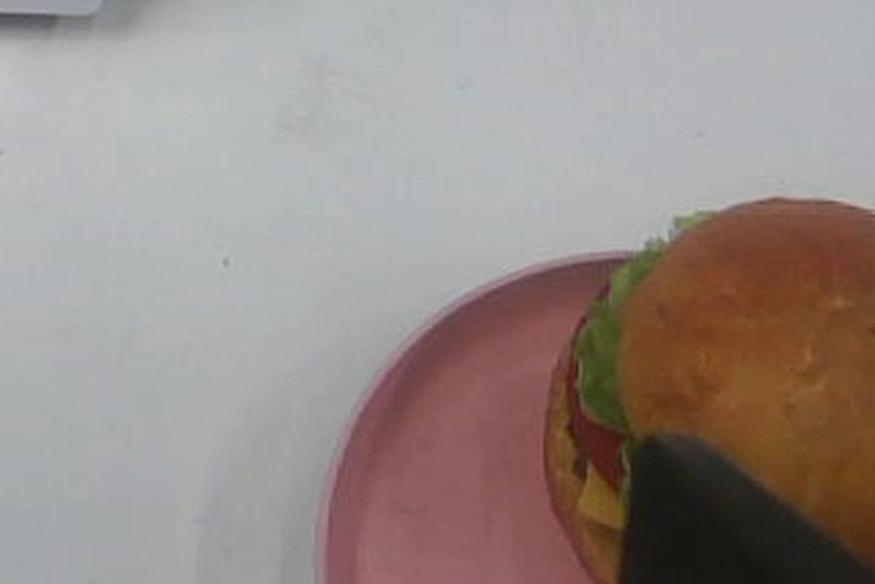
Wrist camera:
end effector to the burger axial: 17.4 centimeters
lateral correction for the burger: Right
